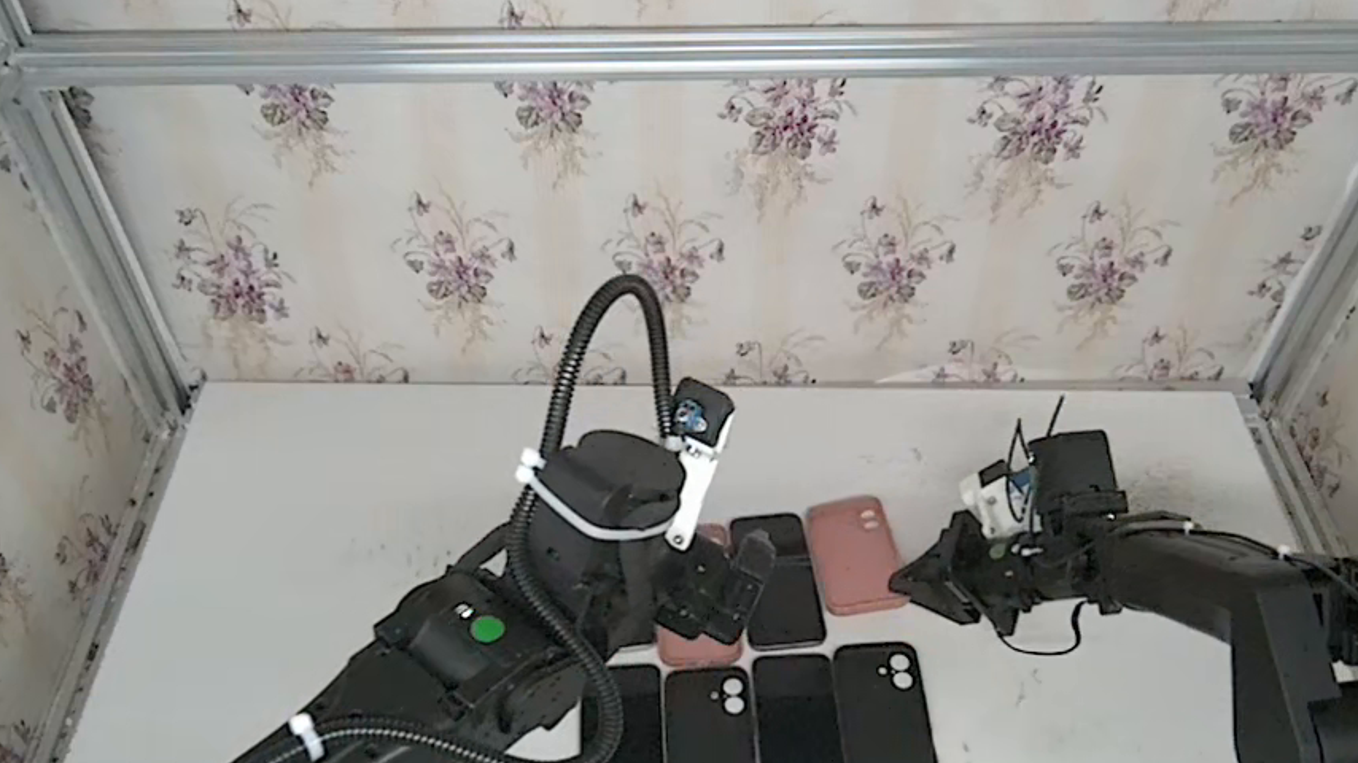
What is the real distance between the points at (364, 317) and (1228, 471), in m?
0.909
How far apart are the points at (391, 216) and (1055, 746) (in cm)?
79.1
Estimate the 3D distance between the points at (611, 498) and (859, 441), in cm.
71.3
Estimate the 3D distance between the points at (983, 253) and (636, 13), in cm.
42.3
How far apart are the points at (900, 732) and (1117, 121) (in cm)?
60.1
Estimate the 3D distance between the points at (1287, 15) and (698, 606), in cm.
76.6
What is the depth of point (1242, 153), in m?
1.098
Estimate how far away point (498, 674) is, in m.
0.518
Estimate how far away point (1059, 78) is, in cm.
105.5
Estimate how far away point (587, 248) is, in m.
1.175
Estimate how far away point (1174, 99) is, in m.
1.068
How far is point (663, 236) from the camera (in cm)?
117.4
